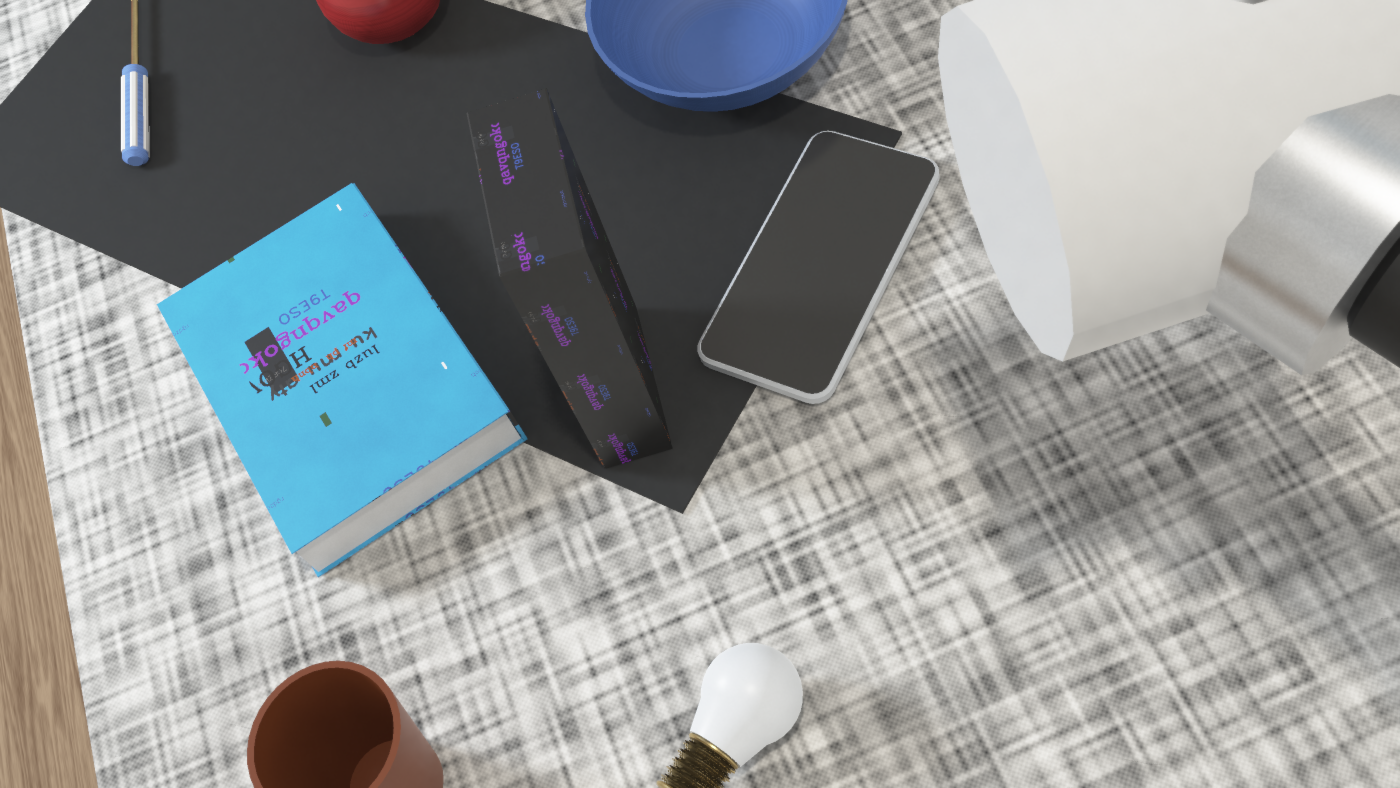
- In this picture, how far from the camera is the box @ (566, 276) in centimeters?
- approx. 56.5 cm
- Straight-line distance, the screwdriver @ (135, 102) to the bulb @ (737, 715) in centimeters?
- approx. 53.8 cm
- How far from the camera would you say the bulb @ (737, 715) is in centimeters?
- approx. 59.9 cm
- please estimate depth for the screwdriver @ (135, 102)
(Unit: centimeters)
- approx. 86.3 cm
